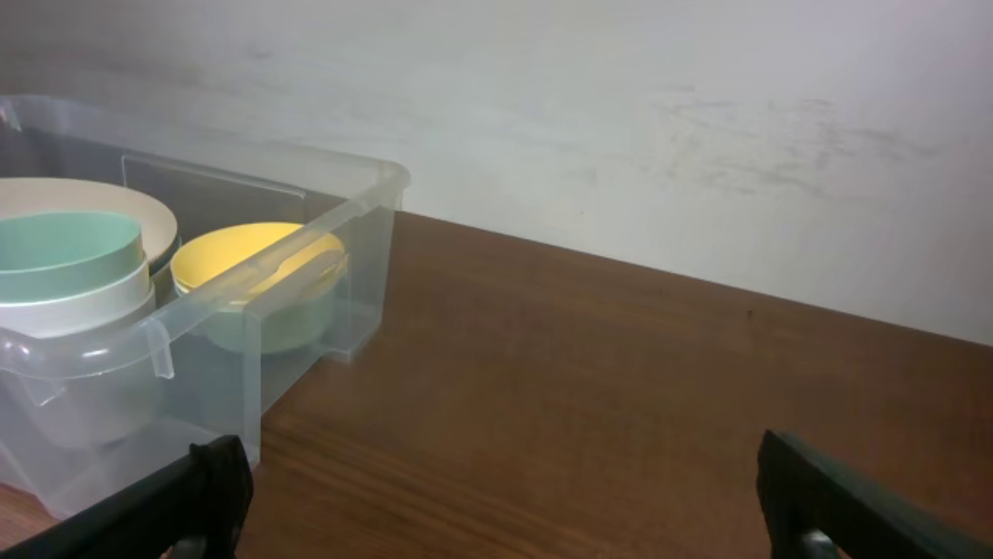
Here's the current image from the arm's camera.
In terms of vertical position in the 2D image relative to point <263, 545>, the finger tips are further up.
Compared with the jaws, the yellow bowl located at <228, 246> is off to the left.
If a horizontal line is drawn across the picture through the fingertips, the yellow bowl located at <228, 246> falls above it.
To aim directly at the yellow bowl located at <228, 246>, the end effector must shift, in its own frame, down.
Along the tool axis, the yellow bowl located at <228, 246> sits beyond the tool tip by 30.7 centimetres.
